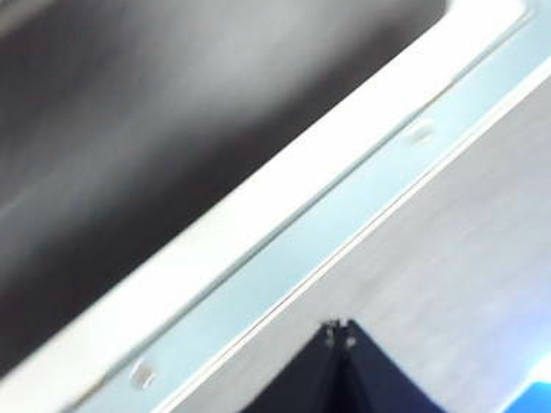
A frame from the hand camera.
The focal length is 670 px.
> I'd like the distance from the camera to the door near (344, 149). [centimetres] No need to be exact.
25 cm
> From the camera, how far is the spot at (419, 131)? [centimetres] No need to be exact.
25 cm
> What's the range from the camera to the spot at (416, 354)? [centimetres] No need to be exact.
29 cm
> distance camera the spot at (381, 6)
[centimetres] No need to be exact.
30 cm
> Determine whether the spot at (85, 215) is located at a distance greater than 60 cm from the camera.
no
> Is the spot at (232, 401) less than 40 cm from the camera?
yes
